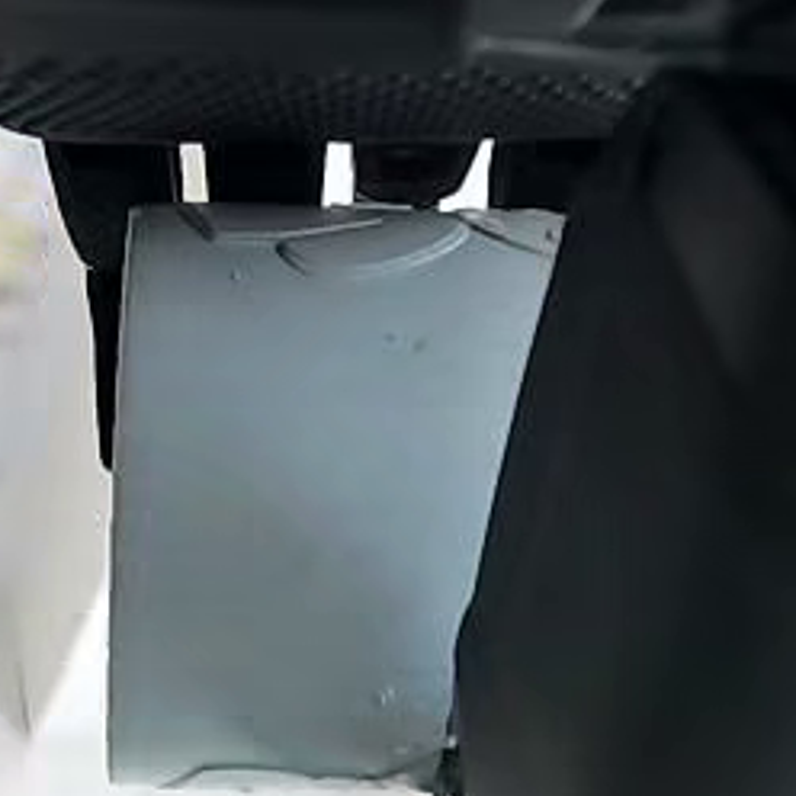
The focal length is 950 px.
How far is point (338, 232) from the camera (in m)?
0.107
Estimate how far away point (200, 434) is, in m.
0.106
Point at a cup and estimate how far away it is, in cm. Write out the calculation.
Position in the image: (300, 502)
Edges: (313, 779), (342, 209)
Span in pixels = √((342 − 313)² + (779 − 209)²) = 571 px
Real span ≈ 6.4 cm
Distance from the camera = focal length × real span / span in pixels = 950 × 6.4 / 571 = 10.6 cm
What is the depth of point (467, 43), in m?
0.052
